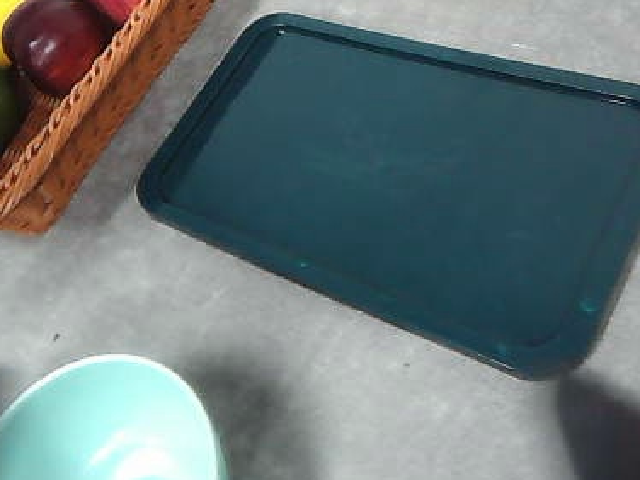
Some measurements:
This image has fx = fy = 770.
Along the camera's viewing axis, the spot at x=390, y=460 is 34.3 centimetres out.
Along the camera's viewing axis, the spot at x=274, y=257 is 40.4 centimetres out.
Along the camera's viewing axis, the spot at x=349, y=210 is 40.9 centimetres out.
